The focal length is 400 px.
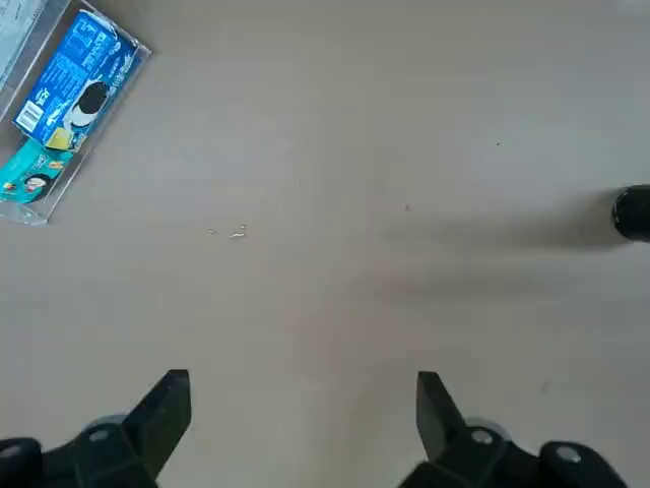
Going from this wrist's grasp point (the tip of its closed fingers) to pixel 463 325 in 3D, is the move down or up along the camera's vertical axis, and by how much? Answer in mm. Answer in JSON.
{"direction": "down", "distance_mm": 71}

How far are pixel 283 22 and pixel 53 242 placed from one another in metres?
0.486

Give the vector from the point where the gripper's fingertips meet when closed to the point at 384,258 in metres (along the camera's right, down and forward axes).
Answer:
(0.098, -0.037, 0.457)

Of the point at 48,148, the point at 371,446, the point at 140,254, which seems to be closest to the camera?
the point at 48,148

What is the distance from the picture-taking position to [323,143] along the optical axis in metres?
0.589

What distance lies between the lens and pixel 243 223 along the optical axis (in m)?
0.606

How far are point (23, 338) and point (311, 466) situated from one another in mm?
517

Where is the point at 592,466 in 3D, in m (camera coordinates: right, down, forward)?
(0.058, 0.047, 0.086)

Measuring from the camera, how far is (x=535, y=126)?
584 millimetres

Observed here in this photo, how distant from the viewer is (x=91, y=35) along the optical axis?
1.680 ft

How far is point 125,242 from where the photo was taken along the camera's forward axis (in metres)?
0.611

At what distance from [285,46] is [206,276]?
0.364 m

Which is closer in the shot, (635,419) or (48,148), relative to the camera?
(48,148)

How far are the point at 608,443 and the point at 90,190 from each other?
935 millimetres

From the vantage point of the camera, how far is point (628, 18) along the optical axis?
22.13 inches

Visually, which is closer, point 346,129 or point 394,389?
point 346,129

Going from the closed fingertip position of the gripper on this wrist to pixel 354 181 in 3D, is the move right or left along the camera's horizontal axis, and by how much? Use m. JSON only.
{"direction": "right", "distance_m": 0.051}

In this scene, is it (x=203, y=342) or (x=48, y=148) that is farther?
(x=203, y=342)

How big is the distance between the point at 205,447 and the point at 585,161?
76.0 cm

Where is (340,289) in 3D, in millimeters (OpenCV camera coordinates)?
(22, 62, 620)

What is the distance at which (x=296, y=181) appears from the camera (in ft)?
1.958

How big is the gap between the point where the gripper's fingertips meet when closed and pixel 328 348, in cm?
49.0

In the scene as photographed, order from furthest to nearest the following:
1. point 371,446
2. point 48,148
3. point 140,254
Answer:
point 371,446
point 140,254
point 48,148

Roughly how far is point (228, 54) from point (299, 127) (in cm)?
14.7

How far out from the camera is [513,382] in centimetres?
64.1

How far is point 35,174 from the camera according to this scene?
54.9 centimetres

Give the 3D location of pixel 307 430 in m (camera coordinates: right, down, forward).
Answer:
(-0.032, 0.301, 0.654)
